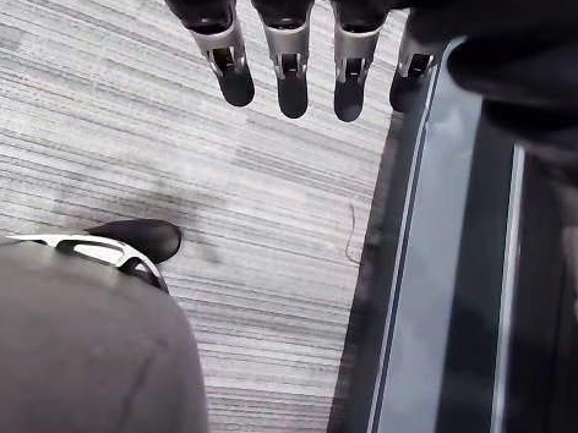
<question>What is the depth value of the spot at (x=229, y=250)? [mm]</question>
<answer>roughly 598 mm</answer>
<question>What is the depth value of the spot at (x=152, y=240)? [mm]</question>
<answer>roughly 544 mm</answer>
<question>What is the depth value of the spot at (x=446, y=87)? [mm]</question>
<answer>roughly 561 mm</answer>
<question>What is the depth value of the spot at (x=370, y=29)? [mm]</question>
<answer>roughly 118 mm</answer>
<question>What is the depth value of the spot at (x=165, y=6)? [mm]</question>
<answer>roughly 588 mm</answer>
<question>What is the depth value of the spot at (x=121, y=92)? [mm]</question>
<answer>roughly 571 mm</answer>
